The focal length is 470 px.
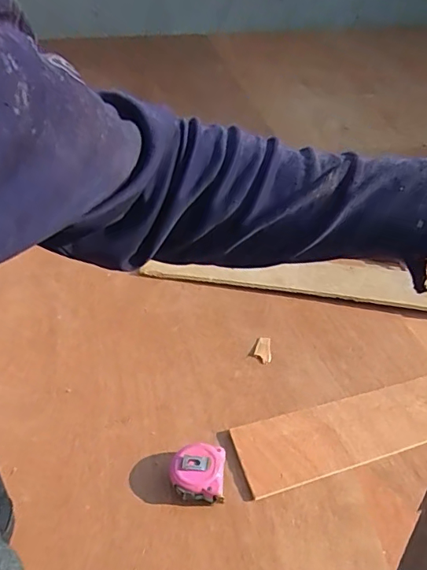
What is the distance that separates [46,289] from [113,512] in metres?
0.419

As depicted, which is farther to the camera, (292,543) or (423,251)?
(292,543)

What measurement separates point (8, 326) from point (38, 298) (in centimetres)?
6.9

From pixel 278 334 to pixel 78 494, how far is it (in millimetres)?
375

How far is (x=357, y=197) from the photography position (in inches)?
12.14

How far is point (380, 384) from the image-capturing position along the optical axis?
66.9 centimetres

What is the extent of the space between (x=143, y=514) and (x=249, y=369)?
0.256 meters

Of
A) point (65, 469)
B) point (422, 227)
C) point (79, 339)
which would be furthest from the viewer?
point (79, 339)

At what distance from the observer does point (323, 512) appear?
0.529 meters

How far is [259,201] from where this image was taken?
1.042ft

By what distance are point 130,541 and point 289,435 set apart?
23.4cm

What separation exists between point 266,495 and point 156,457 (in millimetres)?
149

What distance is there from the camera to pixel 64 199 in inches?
9.73

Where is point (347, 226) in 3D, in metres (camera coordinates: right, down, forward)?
(0.092, -0.037, 0.321)

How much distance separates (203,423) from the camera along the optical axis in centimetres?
63.2

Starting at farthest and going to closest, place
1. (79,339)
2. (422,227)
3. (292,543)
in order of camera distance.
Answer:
(79,339) > (292,543) > (422,227)

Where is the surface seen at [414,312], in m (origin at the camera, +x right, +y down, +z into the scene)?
(0.342, 0.049, 0.772)

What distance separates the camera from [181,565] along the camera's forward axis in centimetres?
49.4

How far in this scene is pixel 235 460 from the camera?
1.912 ft

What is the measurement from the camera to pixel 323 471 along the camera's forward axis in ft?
1.858

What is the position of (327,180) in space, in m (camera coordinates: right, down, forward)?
(0.076, -0.065, 0.315)

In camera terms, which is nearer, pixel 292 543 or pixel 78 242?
pixel 78 242

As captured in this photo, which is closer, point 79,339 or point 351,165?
point 351,165
